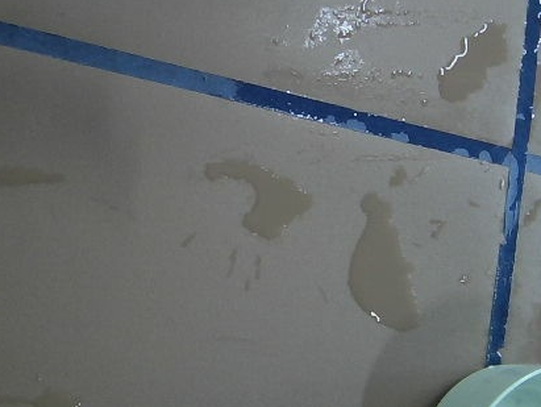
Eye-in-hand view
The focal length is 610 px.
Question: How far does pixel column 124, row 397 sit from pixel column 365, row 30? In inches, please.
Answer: Looks like 8.1 inches.

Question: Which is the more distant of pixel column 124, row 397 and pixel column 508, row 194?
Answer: Farther: pixel column 508, row 194

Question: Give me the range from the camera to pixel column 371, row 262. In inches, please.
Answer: The camera is 12.0 inches from pixel column 371, row 262.

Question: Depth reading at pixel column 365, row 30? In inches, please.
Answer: Pixel column 365, row 30 sits about 12.0 inches away.

